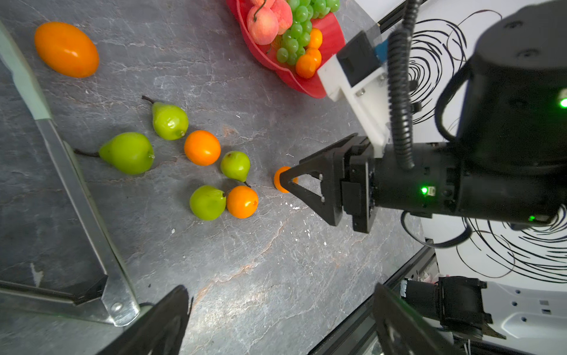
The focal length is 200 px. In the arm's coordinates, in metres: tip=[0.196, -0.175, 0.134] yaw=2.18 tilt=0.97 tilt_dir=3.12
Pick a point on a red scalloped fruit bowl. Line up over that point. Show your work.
Red scalloped fruit bowl: at (329, 33)
Going straight down, the gripper lands at: (193, 264)
Offset right in the image ≈ 0.189 m
Offset up in the image ≈ 0.360 m
Image right, in the arm's axes = (cos(yaw), sin(yaw)) = (cos(2.18), sin(2.18)) = (-0.572, 0.820)
Image up, in the arm's axes = (-sin(yaw), cos(yaw)) = (-0.820, -0.572)
Move = offset right × image right + offset up × image up = 0.189 × (-0.572, 0.820) + 0.360 × (-0.820, -0.572) = (-0.403, -0.051) m
Goal = tip + move = (0.196, -0.175) + (-0.403, -0.051) = (-0.207, -0.226) m
Length of the move = √((-0.403)² + (-0.051)²) = 0.406 m
Lined up before the move (within 0.02 m)? 0.406 ≥ 0.02, so no
